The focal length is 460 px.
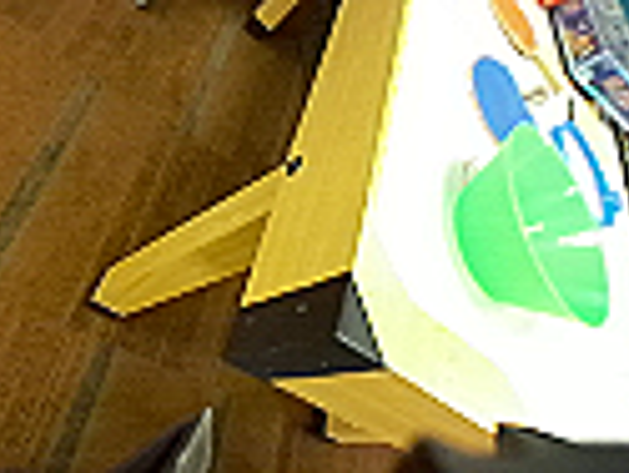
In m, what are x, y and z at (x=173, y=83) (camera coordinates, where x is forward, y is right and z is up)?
(1.270, -0.402, 0.438)

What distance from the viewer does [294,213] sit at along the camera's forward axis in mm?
442

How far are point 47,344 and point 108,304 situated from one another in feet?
0.46

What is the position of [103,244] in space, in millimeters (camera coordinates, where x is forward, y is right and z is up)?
(992, -476, -17)

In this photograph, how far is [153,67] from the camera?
1.24 meters

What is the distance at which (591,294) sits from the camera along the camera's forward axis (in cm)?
48.5

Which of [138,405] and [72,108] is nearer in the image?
[138,405]

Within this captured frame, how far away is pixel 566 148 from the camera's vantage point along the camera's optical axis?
83.7cm

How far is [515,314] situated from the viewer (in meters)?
0.49

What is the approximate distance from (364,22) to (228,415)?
896 mm

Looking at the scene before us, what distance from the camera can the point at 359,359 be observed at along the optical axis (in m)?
0.32

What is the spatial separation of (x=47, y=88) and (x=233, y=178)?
518mm

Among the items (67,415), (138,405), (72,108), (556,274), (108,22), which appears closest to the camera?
(556,274)

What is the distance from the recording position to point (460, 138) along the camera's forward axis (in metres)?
0.55

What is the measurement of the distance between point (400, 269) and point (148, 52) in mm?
1150

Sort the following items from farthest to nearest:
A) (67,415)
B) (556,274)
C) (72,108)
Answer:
(72,108)
(67,415)
(556,274)

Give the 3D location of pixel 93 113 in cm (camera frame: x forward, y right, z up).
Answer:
(107.3, -54.1, 30.2)

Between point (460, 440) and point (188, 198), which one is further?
point (188, 198)

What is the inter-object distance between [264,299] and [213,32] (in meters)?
1.30

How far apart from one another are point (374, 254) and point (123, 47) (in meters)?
1.13

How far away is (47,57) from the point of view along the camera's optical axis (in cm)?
103.7

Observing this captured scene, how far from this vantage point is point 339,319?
309 millimetres

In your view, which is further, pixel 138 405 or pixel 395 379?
pixel 138 405
